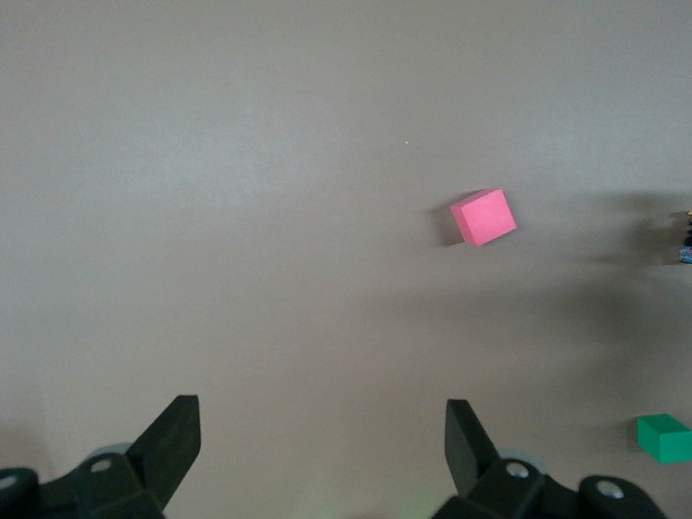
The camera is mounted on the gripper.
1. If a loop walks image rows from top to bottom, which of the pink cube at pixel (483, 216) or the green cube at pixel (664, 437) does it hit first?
the pink cube
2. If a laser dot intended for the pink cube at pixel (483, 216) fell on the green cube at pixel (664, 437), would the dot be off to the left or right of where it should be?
right
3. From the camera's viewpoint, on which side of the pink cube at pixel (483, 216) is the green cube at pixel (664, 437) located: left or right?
right
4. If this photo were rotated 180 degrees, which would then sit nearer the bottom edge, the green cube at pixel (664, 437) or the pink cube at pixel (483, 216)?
the pink cube
